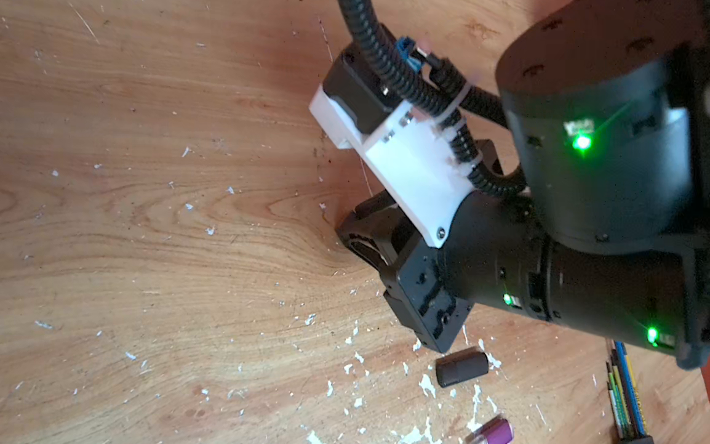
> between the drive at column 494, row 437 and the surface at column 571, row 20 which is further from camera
Looks like the drive at column 494, row 437.
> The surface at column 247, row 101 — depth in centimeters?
About 28.6 cm from the camera.
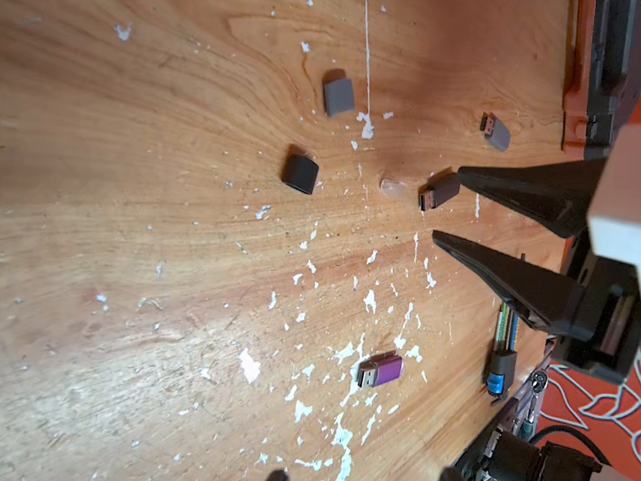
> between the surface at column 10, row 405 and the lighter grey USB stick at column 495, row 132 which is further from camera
Looks like the lighter grey USB stick at column 495, row 132.
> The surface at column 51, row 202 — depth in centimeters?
About 13.6 cm from the camera.
